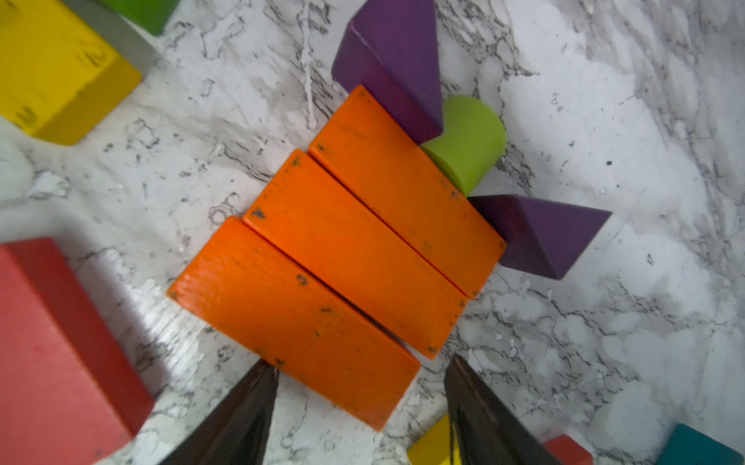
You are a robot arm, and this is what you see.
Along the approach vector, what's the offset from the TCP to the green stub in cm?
4.4 cm
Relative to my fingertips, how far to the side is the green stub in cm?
4.0 cm right
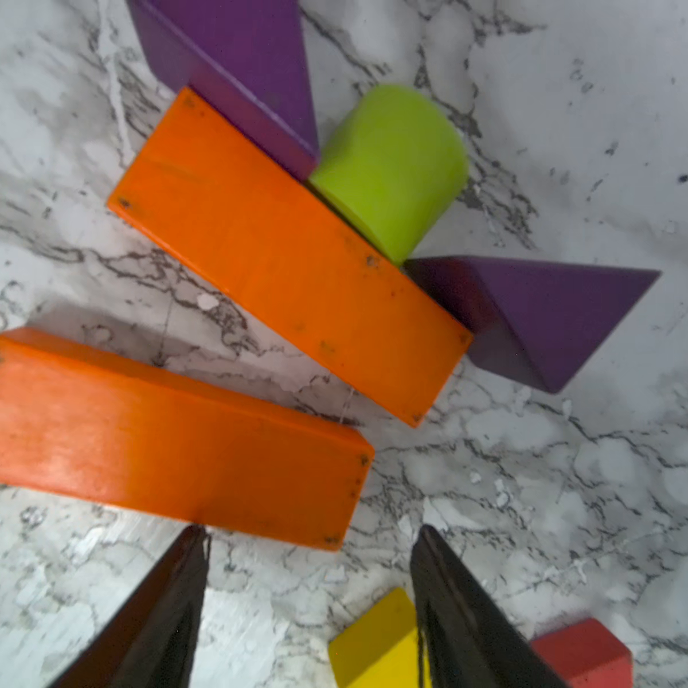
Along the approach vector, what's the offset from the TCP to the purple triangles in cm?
1.9 cm
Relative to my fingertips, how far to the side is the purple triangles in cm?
5.2 cm right
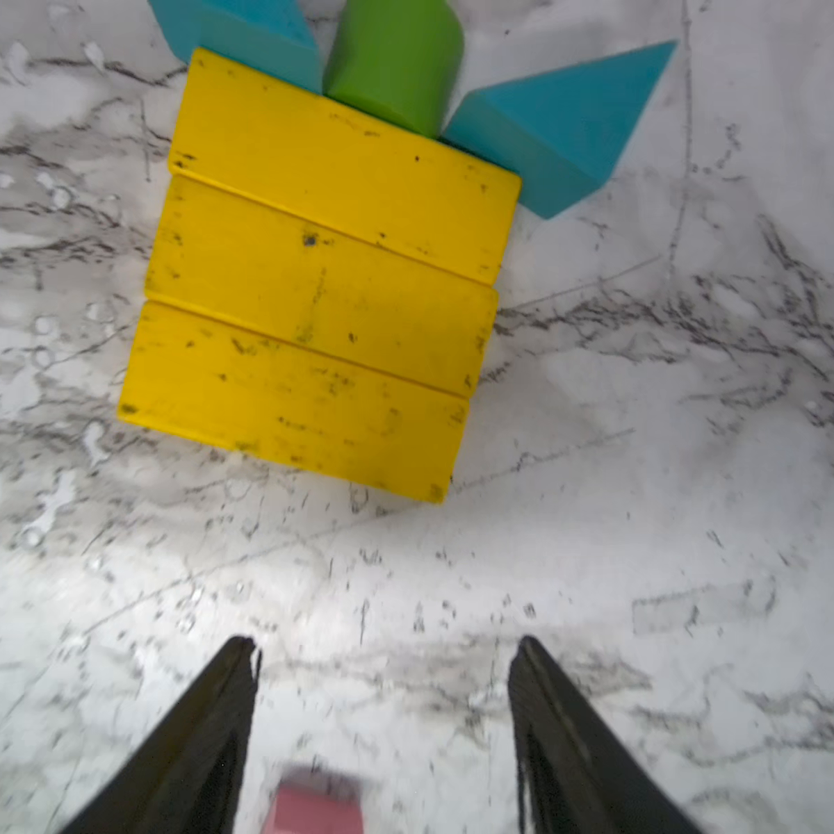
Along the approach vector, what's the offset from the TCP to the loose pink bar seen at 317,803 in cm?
1.7 cm
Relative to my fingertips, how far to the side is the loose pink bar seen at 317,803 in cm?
2.2 cm left
